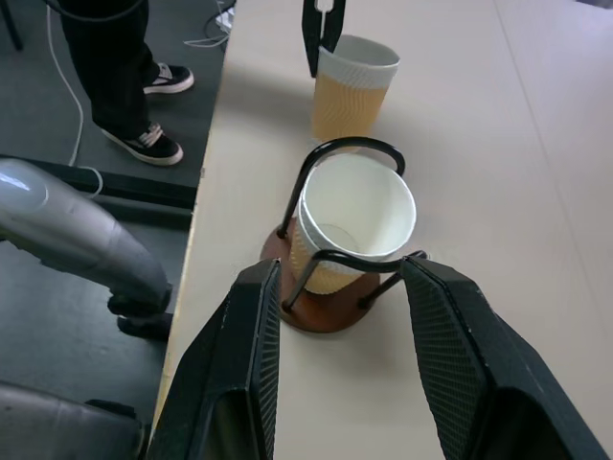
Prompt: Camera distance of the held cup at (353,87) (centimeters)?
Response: Estimated at 31.1 centimeters.

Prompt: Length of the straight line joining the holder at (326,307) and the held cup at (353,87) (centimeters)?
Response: ~18.2 centimeters

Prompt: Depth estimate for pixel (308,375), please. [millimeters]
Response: 291 millimeters from the camera.

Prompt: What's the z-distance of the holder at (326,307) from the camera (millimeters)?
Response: 310 millimeters, roughly.

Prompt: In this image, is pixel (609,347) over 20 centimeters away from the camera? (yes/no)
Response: yes

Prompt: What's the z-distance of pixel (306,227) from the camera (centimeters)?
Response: The depth is 23.2 centimeters.

